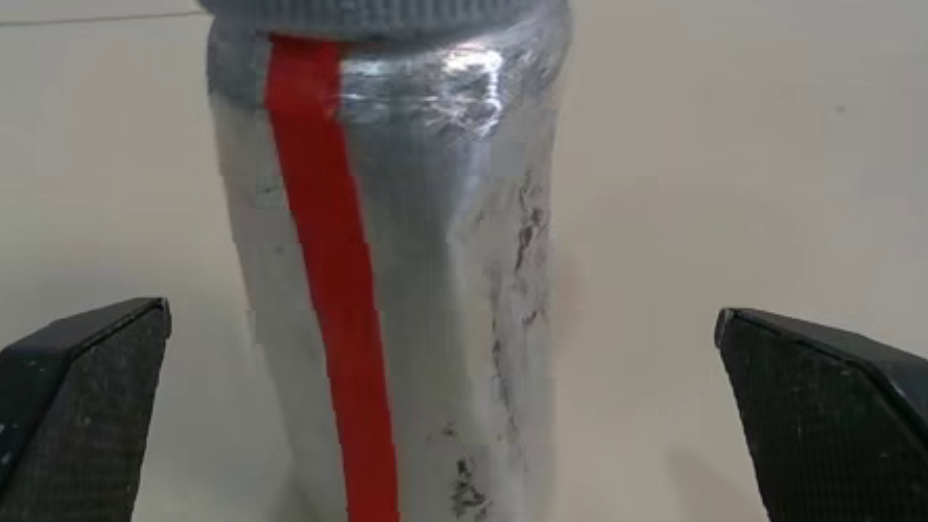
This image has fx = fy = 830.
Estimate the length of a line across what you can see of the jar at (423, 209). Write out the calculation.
Actual size ≈ 4.3 cm
Edges: (231, 229), (550, 197)
Size in the image = √((550 − 231)² + (229 − 197)²) = 321 px
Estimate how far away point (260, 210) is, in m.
0.105
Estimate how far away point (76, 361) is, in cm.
7.5
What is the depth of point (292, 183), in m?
0.099
